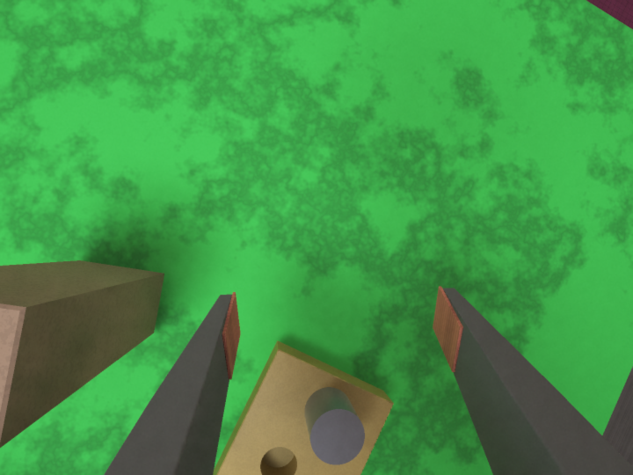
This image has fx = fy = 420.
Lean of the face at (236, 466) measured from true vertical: 90 degrees
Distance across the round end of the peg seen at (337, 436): 2.4 centimeters
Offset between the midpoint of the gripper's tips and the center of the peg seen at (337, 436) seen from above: 6.2 centimeters
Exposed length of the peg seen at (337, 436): 2.9 centimeters
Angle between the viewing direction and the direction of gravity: 7 degrees
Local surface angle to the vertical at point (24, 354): 0 degrees
